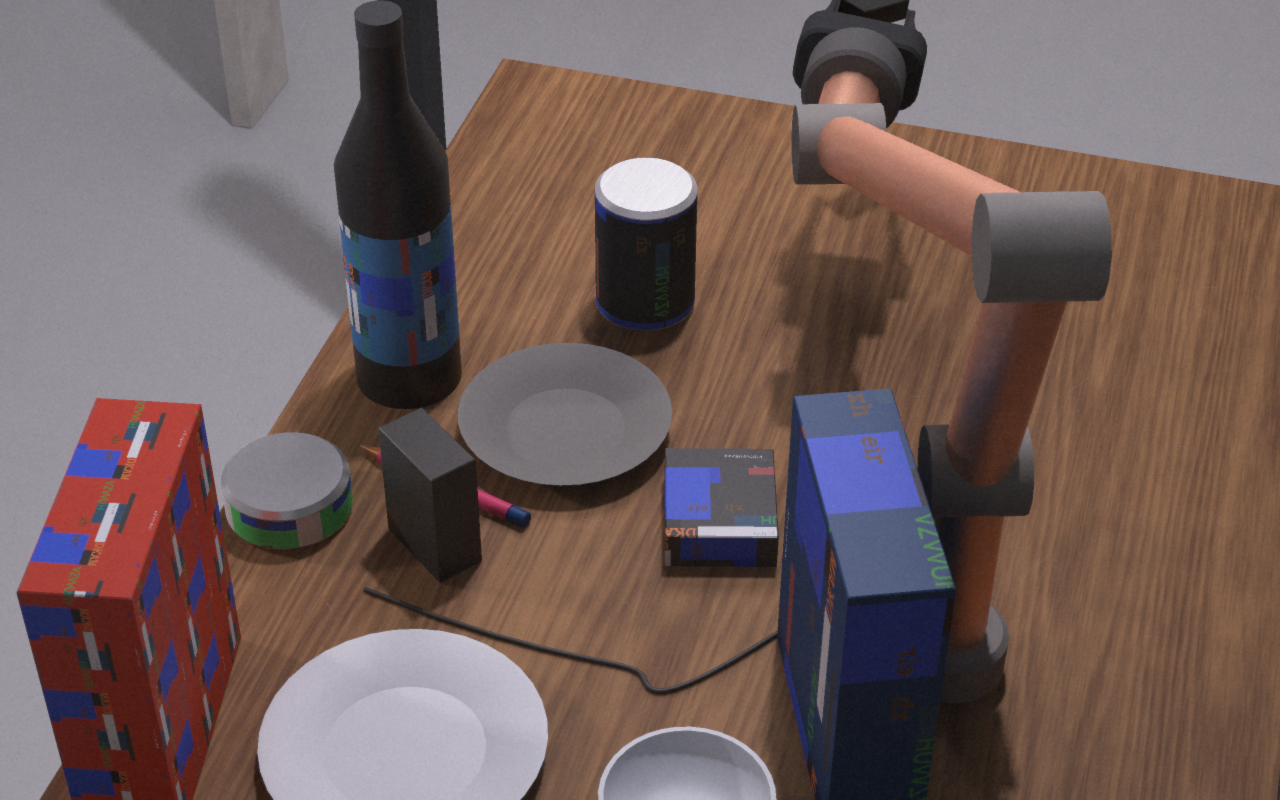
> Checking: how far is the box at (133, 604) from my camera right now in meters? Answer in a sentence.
In this image, the depth of the box at (133, 604) is roughly 1.14 m.
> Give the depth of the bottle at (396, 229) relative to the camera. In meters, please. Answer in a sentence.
The camera depth at the bottle at (396, 229) is 1.45 m.
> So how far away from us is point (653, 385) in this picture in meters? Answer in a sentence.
The camera is separated from point (653, 385) by 1.55 m.
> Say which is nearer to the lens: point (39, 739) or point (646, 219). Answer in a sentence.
In the depth comparison of point (39, 739) and point (646, 219), the closer one is point (646, 219).
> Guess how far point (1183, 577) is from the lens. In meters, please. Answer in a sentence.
The distance from the camera to point (1183, 577) is 1.43 m.
